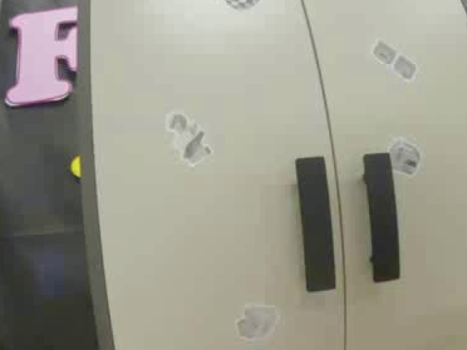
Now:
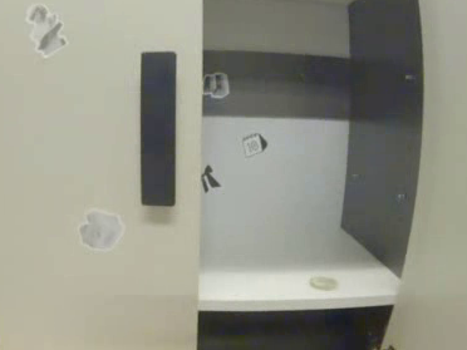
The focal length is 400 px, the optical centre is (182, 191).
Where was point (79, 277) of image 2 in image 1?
out of view
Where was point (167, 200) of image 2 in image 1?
[327, 293]
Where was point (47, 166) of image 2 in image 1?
[203, 270]
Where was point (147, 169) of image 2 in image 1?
[309, 266]
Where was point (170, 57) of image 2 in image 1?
[319, 161]
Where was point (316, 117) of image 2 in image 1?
hidden
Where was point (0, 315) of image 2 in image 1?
out of view
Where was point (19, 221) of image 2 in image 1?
[174, 326]
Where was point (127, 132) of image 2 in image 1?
[279, 231]
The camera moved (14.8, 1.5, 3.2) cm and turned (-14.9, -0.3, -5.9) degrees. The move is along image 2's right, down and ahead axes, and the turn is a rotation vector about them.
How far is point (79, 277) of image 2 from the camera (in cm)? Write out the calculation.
In image 1: out of view, so can't triangulate
Depth by eye: about 39.2 cm
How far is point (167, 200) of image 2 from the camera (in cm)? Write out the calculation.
In image 1: (327, 293)
Lens distortion: too large to triangulate
Depth by eye: about 33.6 cm
